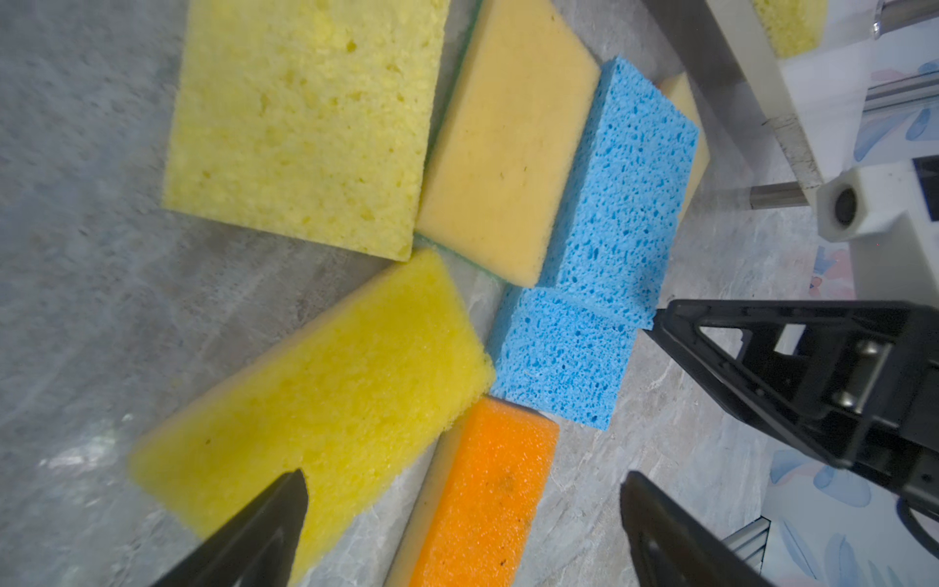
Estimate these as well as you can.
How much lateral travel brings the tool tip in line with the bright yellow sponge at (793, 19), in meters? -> right by 0.173 m
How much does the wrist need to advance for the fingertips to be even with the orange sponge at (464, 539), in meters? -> about 0.034 m
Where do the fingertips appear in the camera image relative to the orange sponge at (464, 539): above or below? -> above
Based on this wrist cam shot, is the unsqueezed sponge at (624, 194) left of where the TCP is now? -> nope
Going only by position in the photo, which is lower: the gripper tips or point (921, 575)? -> point (921, 575)
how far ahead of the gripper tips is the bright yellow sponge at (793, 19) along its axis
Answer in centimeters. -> about 14.8 cm
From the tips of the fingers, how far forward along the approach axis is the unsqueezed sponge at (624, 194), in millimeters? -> about 121 mm
